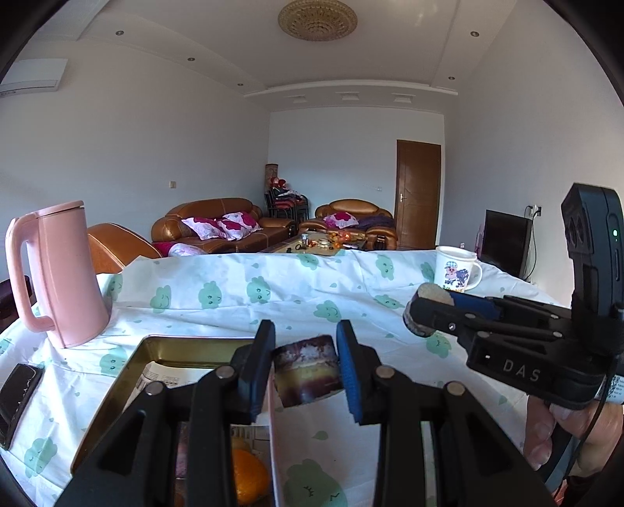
Could you work out the distance between pixel (169, 347) and pixel (369, 391) (metres)? Answer: 0.249 m
How far from the camera would you say pixel (369, 391) is (metres)? Answer: 0.072 m
What's the depth to pixel (384, 291) (metres)? Answer: 0.484 m
If you measured straight from pixel (137, 142) to pixel (426, 111) with a ruler, what would you get (metres)? Answer: 4.761 m
Estimate the depth separation of pixel (296, 127) relative to pixel (349, 297). Give it in metres. Answer: 3.872 m
What's the extra depth of pixel (426, 111) beyond pixel (137, 142) (metres)? Answer: 1.581 m
